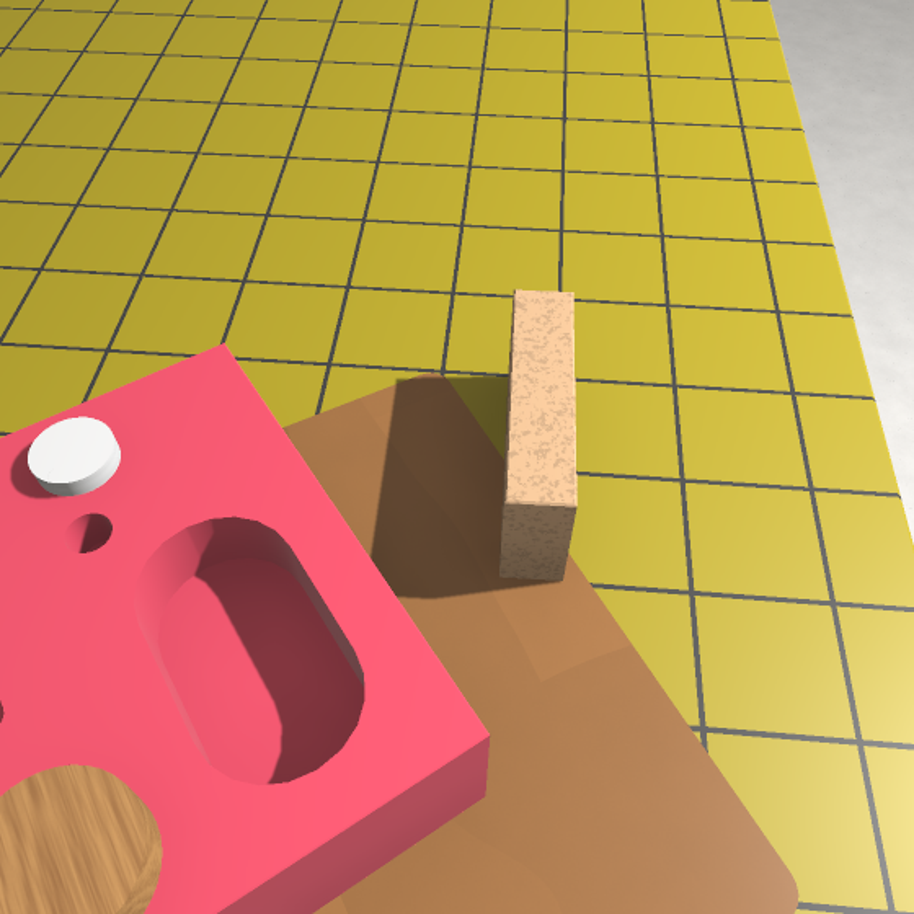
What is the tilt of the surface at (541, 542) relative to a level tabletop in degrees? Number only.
90
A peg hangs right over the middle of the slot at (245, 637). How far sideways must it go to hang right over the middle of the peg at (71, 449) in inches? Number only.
3.6
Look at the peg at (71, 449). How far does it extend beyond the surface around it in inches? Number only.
0.3
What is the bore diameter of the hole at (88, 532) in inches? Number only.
0.6
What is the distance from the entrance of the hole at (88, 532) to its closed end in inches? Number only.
0.7
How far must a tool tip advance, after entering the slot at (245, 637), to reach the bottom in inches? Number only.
1.0
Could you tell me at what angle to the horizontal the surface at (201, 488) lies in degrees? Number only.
0
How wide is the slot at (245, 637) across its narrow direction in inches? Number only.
2.0
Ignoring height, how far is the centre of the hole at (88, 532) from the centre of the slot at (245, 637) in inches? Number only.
2.6
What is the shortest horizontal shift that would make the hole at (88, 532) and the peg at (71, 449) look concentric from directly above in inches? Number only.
1.2
